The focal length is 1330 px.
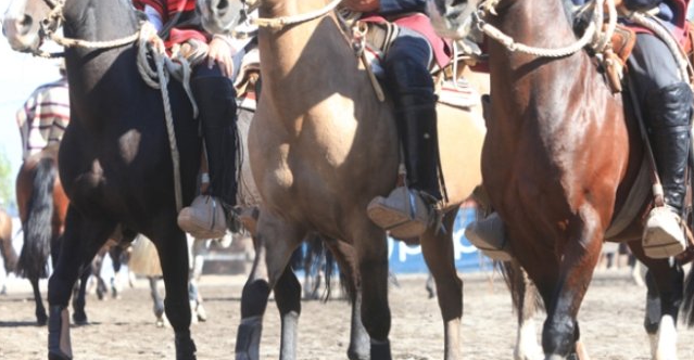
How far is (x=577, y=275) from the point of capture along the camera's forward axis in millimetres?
6213

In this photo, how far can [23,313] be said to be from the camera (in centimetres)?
1800

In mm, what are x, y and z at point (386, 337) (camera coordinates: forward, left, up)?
(7158, -210, -848)

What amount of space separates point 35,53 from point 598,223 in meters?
3.27

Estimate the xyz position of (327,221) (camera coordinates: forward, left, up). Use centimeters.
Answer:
(710, 10, -22)

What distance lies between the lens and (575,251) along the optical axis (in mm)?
6249

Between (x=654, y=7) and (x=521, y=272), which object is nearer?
(x=654, y=7)

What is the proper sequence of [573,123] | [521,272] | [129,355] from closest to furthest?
[573,123], [521,272], [129,355]

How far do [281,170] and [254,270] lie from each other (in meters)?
0.56

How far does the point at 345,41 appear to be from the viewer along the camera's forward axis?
7420 mm

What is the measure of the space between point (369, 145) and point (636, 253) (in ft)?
6.79

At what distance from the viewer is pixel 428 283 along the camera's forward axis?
865 inches

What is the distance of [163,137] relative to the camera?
25.9 ft

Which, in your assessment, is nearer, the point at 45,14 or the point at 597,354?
the point at 45,14

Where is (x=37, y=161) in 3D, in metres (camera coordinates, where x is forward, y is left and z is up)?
(15.17, 3.53, 0.22)

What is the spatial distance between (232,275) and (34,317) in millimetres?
19332

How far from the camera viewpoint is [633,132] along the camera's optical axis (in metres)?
6.85

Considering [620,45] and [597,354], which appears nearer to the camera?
[620,45]

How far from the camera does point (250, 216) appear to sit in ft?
27.0

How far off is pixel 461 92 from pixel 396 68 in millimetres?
1273

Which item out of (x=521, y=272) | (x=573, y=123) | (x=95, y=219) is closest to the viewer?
(x=573, y=123)

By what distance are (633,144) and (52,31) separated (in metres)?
3.28

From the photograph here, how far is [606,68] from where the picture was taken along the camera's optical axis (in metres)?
6.79
